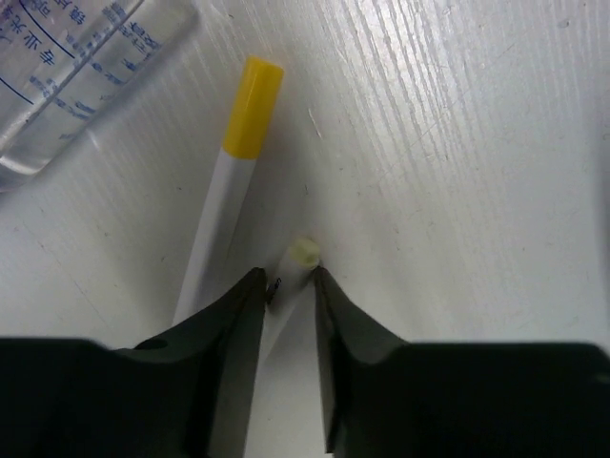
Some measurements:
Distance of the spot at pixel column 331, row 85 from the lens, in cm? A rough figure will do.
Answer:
12 centimeters.
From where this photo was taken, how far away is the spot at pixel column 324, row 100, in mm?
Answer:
123 millimeters.
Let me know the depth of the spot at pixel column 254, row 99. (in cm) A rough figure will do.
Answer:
12 centimeters.
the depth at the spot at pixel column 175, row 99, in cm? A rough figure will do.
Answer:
12 centimeters.
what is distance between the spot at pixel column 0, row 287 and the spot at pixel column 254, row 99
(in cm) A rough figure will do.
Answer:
13 centimeters.
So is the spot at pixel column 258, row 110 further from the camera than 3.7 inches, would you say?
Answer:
Yes.
